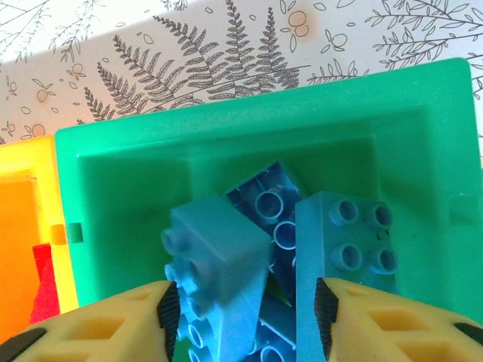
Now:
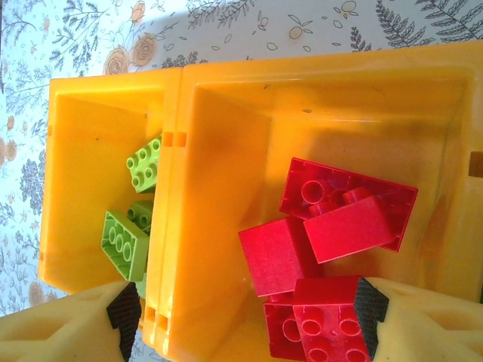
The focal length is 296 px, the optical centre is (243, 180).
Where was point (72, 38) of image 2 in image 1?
out of view
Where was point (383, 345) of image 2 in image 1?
on the gripper
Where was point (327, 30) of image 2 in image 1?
[66, 91]
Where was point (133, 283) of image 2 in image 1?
on the gripper
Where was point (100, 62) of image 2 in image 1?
out of view
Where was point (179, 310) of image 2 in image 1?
out of view
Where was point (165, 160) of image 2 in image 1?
moved
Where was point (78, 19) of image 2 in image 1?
out of view
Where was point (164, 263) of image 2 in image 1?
out of view
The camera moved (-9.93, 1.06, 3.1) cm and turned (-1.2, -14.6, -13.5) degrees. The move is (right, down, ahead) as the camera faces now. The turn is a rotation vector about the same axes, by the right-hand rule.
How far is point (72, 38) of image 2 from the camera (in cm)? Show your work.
Match in image 1: out of view, so can't triangulate
Depth by eye ≈ 32.9 cm
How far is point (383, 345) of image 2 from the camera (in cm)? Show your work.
Match in image 1: it moves with the camera, so can't triangulate
Depth by eye ≈ 7.7 cm
